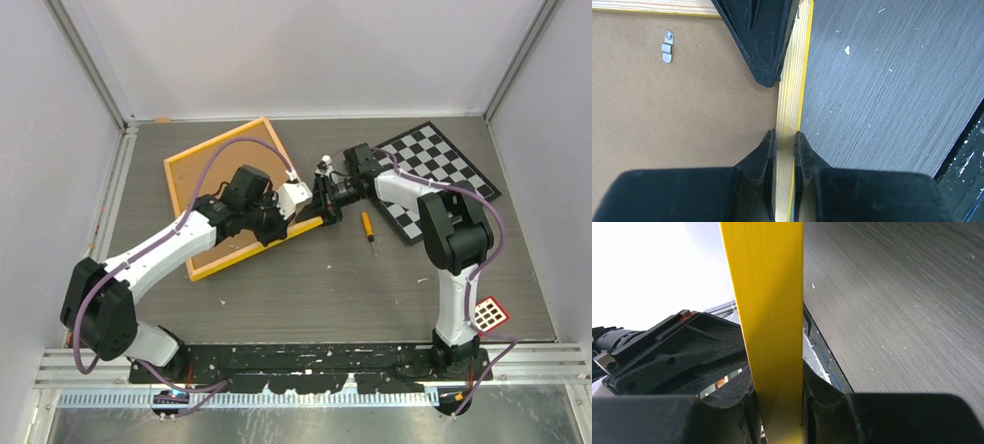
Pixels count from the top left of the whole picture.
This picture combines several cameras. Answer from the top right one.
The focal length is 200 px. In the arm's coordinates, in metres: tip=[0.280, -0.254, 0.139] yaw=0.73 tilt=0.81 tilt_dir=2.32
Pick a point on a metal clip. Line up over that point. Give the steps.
Metal clip: at (667, 46)
Going straight down, the gripper lands at: (784, 136)
Gap right in the picture ≈ -0.089 m
Gap up in the picture ≈ 0.068 m
Picture right, in the arm's axes = (cos(yaw), sin(yaw)) = (cos(0.73), sin(0.73)) = (0.745, 0.667)
Picture up, in the arm's axes = (-sin(yaw), cos(yaw)) = (-0.667, 0.745)
Move = gap right × picture right + gap up × picture up = -0.089 × (0.745, 0.667) + 0.068 × (-0.667, 0.745) = (-0.112, -0.009) m
Goal = tip + move = (0.280, -0.254) + (-0.112, -0.009) = (0.168, -0.263) m
Length of the move = √((-0.112)² + (-0.009)²) = 0.112 m
Lined up to begin with (within 0.02 m)? 0.112 ≥ 0.02, so no
